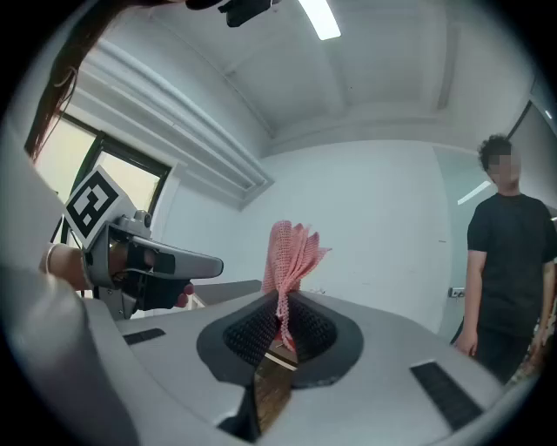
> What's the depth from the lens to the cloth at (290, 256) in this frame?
Roughly 0.12 meters.
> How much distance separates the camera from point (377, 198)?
Roughly 1.17 meters.
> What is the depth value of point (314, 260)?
Roughly 0.11 meters.
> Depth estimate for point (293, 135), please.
Roughly 2.14 meters.
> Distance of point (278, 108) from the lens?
Roughly 2.08 meters.
